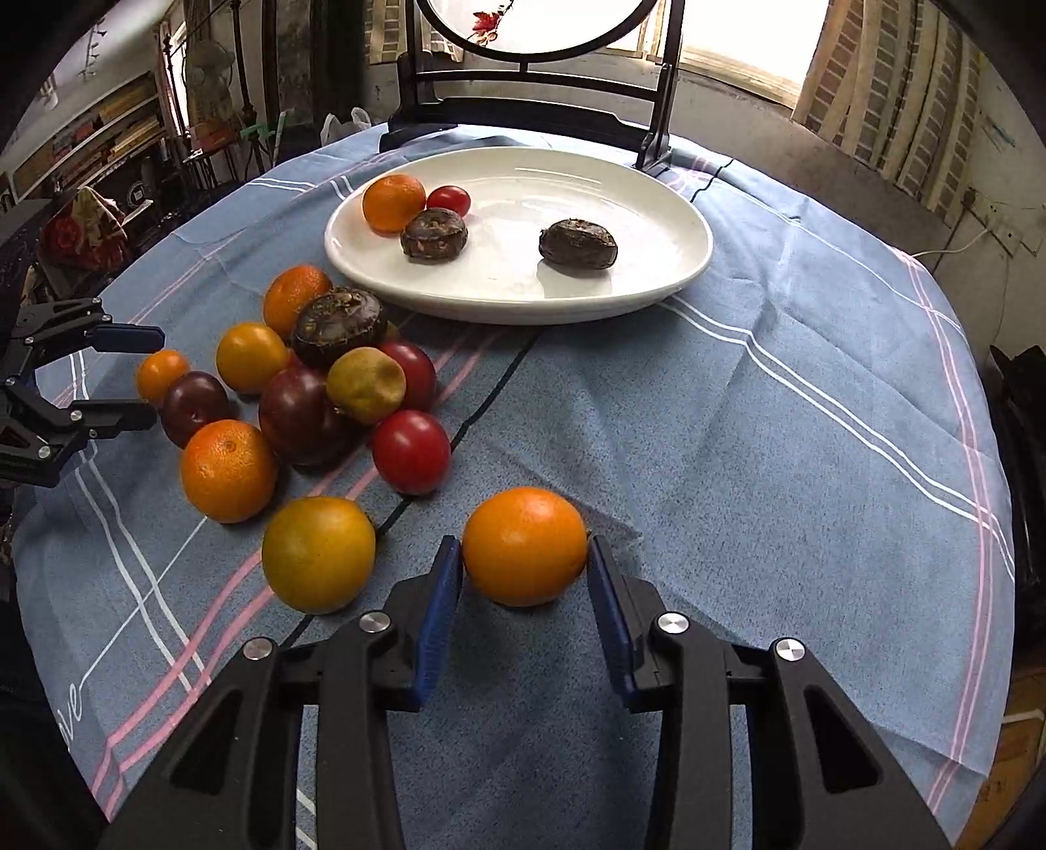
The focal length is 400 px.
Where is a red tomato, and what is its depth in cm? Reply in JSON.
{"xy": [408, 444], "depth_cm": 13.3}
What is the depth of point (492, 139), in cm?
39.2
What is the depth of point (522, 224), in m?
0.257
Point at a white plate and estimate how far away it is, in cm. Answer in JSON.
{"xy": [499, 282], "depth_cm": 21.4}
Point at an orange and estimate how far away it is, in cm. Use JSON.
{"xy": [524, 541], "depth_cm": 10.9}
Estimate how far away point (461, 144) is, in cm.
37.1
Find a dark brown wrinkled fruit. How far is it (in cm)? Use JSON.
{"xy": [575, 243], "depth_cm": 20.3}
